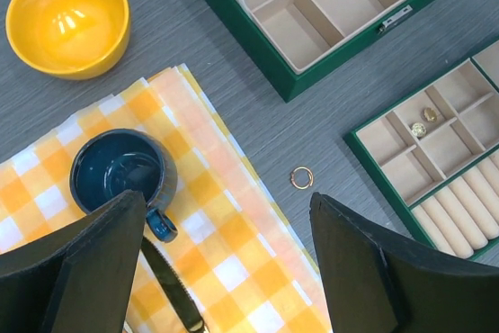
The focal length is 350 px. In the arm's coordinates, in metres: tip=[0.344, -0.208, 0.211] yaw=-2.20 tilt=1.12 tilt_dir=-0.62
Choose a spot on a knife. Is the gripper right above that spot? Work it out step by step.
Knife: at (184, 307)
Spot straight below the gripper: (231, 224)
Offset right in the picture ≈ -0.042 m
Offset up in the picture ≈ -0.073 m
Picture right, in the arm's axes = (cos(yaw), sin(yaw)) = (cos(-2.20), sin(-2.20)) = (-0.589, -0.808)
Picture up, in the arm's axes = (-sin(yaw), cos(yaw)) = (0.808, -0.589)
Move = offset right × picture right + offset up × picture up = -0.042 × (-0.589, -0.808) + (-0.073) × (0.808, -0.589) = (-0.034, 0.077) m
Goal = tip + move = (0.344, -0.208) + (-0.034, 0.077) = (0.310, -0.131) m
Distance to move = √((-0.034)² + 0.077²) = 0.084 m
Lined up (within 0.02 m)? 0.084 ≥ 0.02, so no
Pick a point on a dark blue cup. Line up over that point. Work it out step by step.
Dark blue cup: at (120, 159)
Spot straight below the gripper: (231, 224)
Offset right in the picture ≈ -0.106 m
Offset up in the picture ≈ 0.061 m
Picture right, in the arm's axes = (cos(yaw), sin(yaw)) = (cos(-2.20), sin(-2.20)) = (-0.589, -0.808)
Picture up, in the arm's axes = (-sin(yaw), cos(yaw)) = (0.808, -0.589)
Move = offset right × picture right + offset up × picture up = -0.106 × (-0.589, -0.808) + 0.061 × (0.808, -0.589) = (0.112, 0.050) m
Goal = tip + move = (0.344, -0.208) + (0.112, 0.050) = (0.456, -0.158) m
Distance to move = √(0.112² + 0.050²) = 0.123 m
Lined up to begin with (within 0.02 m)? 0.123 ≥ 0.02, so no
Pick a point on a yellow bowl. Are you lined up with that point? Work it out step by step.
Yellow bowl: at (68, 13)
Spot straight below the gripper: (231, 224)
Offset right in the picture ≈ -0.165 m
Offset up in the picture ≈ 0.208 m
Picture right, in the arm's axes = (cos(yaw), sin(yaw)) = (cos(-2.20), sin(-2.20)) = (-0.589, -0.808)
Picture up, in the arm's axes = (-sin(yaw), cos(yaw)) = (0.808, -0.589)
Move = offset right × picture right + offset up × picture up = -0.165 × (-0.589, -0.808) + 0.208 × (0.808, -0.589) = (0.265, 0.011) m
Goal = tip + move = (0.344, -0.208) + (0.265, 0.011) = (0.609, -0.197) m
Distance to move = √(0.265² + 0.011²) = 0.265 m
Lined up (within 0.02 m)? 0.265 ≥ 0.02, so no
